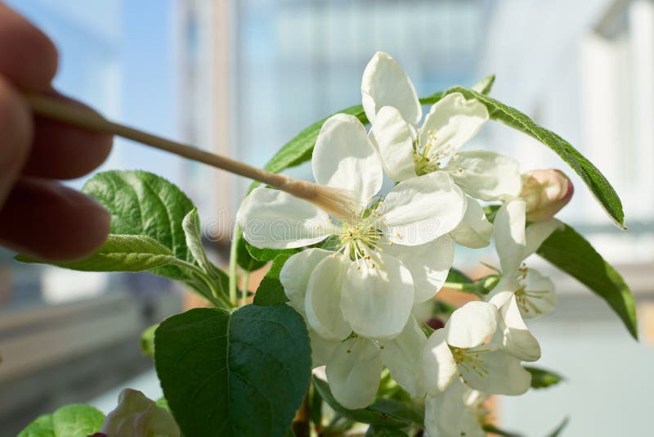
1. Would you say the flower petal near (x=281, y=220) lies more than 10 centimeters from where the camera is?
yes
2. Need the camera-distance difference: the flower center near (x=360, y=235) minus the wooden swab stick near (x=192, y=153). Give it in cm. No need to be exact.
5 centimeters.
3. How distant is the flower bud near (x=545, y=193) from the wooden swab stick near (x=192, y=153)? Give it in cm. No need to be exact.
It's about 9 centimeters.
4. Report the depth value at the spot at pixel (x=365, y=303). Give it in cm. No need to be exact.
Roughly 20 centimeters.
5. Estimate the camera's range to the white flower near (x=358, y=241). Give it in cm. No need to be exact.
The depth is 21 centimeters.
6. Is the flower bud near (x=545, y=193) less than 10 centimeters from the camera?
no
7. Estimate the distance from the camera to the spot at pixel (x=404, y=276). Give it in cm. No need to be exact.
Maybe 20 centimeters.
